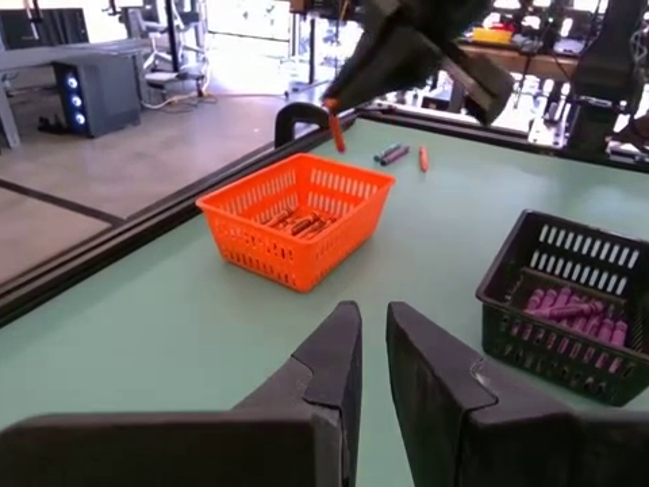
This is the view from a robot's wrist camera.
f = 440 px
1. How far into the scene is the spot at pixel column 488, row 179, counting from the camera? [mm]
587 mm
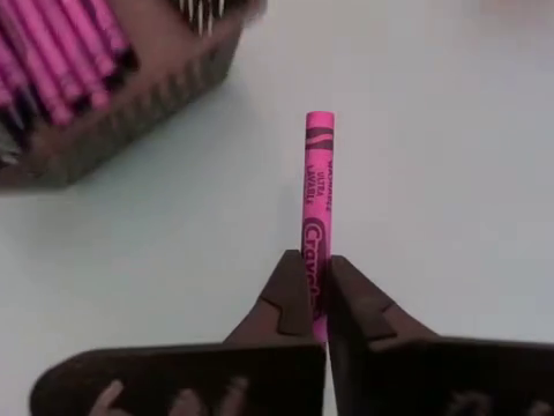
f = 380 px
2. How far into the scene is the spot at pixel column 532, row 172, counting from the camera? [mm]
162 mm
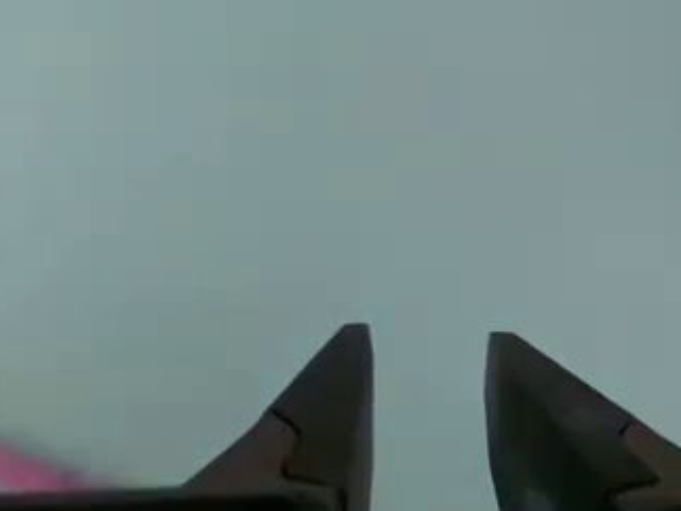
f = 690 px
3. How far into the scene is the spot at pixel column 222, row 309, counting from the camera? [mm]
207 mm
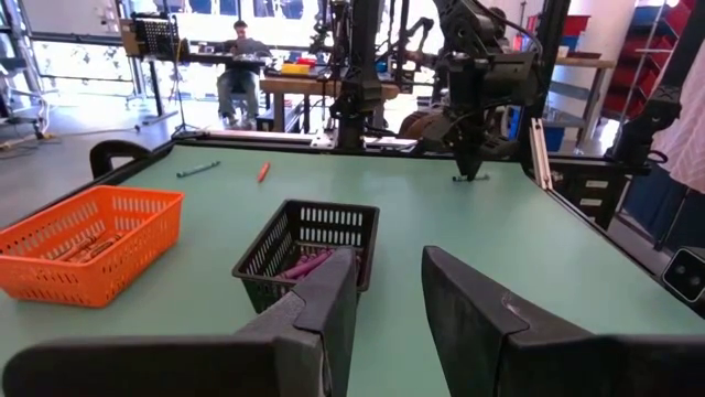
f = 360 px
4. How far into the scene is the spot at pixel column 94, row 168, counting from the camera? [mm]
620 mm
